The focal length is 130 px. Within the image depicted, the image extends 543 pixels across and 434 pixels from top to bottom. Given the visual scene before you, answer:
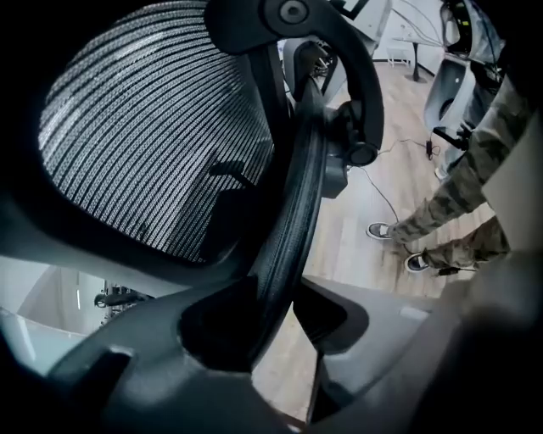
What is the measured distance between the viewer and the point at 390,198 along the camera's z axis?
713 millimetres

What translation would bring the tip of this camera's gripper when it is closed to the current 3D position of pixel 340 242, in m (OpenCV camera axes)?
(0.457, 0.134, 0.692)

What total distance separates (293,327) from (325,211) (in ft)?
2.913

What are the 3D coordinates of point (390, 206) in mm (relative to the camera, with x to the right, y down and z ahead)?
(819, -63, 699)

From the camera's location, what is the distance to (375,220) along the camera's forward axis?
729 millimetres

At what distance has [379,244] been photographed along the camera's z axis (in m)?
0.671

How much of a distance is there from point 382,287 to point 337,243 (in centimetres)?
41.0

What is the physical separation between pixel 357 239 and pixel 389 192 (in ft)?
1.397

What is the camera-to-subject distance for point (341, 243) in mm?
797

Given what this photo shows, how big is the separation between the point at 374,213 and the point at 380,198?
4.85 inches

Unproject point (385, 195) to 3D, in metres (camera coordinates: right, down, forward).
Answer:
(0.814, -0.145, 0.739)

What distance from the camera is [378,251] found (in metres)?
0.661

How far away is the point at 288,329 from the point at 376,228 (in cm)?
91.7

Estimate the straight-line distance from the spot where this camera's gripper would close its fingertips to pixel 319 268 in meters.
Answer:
0.828

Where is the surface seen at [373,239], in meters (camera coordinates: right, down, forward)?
(0.661, 0.157, 0.701)

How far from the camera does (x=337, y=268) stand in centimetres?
75.6

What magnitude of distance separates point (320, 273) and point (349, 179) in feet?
2.470

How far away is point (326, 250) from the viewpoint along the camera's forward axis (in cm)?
83.2

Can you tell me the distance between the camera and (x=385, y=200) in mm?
728

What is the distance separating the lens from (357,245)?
2.434ft
